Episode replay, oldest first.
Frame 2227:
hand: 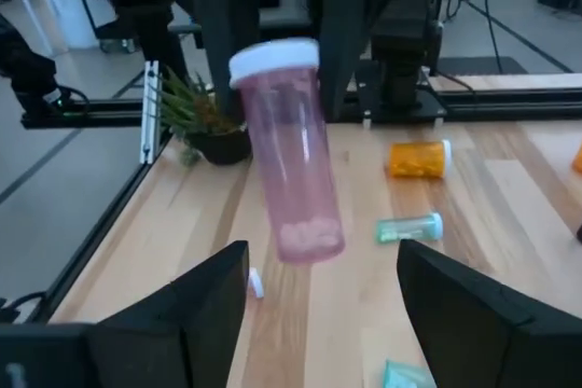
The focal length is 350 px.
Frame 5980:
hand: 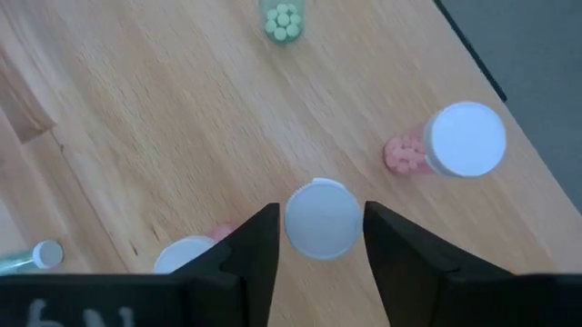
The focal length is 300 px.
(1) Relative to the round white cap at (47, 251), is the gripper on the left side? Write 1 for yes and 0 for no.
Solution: 0
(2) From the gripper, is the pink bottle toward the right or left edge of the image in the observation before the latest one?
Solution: Left
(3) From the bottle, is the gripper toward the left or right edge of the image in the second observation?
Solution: Right
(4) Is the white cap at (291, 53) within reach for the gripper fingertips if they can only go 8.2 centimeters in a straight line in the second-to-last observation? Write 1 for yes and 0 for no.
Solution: 1
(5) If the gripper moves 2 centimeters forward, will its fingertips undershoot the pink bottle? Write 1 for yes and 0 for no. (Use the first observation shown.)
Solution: 0
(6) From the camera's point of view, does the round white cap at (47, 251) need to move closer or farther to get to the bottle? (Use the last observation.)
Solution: Closer
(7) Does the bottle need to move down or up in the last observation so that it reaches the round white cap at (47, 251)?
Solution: Down
